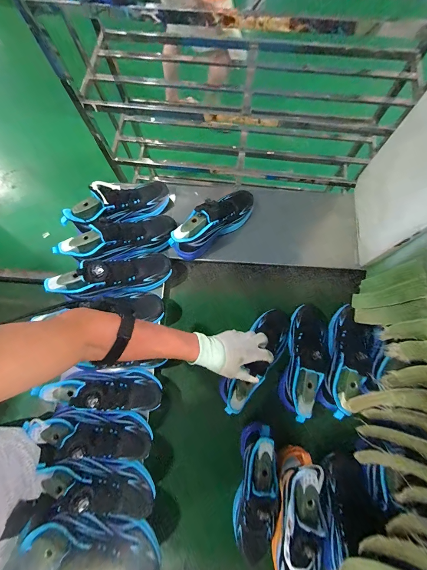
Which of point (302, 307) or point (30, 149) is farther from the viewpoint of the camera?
point (30, 149)

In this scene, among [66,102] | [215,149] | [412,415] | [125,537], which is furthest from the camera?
[66,102]

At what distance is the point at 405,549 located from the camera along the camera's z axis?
1.385 ft

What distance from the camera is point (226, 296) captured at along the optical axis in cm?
71.1

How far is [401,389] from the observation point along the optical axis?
48.4cm

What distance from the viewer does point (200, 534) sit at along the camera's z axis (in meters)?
0.611

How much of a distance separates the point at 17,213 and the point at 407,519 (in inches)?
85.14

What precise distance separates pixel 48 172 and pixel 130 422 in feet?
7.240

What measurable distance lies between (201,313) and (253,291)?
0.157 meters

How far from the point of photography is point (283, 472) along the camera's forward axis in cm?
56.9

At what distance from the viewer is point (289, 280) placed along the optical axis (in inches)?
27.78

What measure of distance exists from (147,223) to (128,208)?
0.063 meters

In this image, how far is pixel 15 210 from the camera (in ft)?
5.409

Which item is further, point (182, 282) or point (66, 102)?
point (66, 102)

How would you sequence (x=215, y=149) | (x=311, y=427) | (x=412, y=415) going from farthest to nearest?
(x=215, y=149) → (x=311, y=427) → (x=412, y=415)

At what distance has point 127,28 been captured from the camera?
0.807 meters

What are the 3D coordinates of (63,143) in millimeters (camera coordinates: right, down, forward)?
(-1185, -1119, 2007)

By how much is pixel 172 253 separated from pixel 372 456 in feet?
2.155

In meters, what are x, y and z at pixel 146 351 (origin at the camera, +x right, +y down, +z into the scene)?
(-0.115, 0.114, 0.439)

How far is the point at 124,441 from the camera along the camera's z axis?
568mm

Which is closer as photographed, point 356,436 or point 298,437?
point 356,436

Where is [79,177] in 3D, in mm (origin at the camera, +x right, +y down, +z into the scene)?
(-1108, -886, 2096)

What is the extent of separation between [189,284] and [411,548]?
2.182 feet
